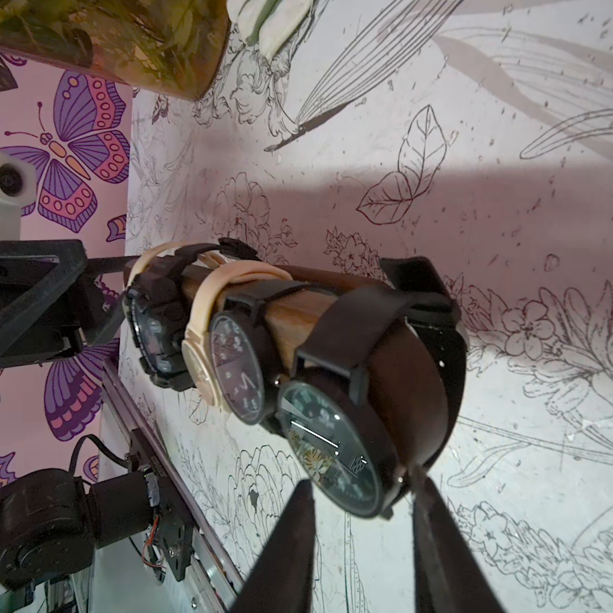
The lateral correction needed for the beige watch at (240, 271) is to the left.
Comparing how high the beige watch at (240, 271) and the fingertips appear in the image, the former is higher.
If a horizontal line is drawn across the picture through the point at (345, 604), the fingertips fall above it.
